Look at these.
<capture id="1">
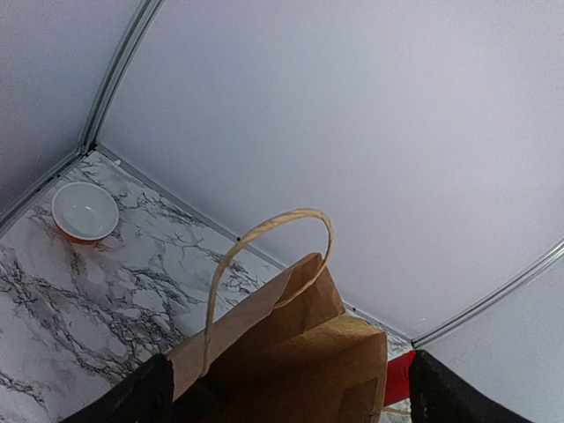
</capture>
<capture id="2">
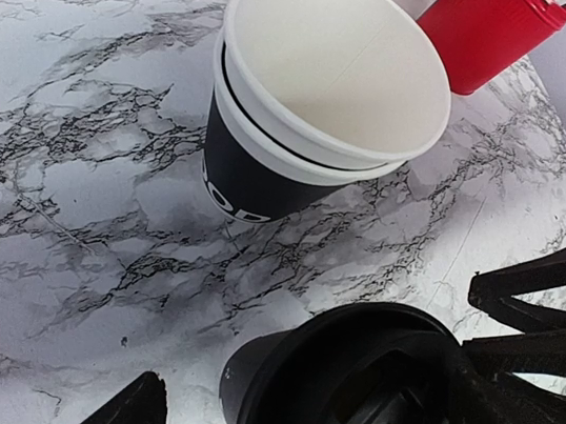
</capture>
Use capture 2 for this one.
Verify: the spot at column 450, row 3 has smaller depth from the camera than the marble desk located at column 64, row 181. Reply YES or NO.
NO
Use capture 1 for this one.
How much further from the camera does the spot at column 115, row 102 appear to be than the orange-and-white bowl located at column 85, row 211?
10.4 cm
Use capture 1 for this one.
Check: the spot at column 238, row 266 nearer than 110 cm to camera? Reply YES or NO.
YES
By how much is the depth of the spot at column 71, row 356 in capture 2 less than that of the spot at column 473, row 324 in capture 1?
67.5 cm
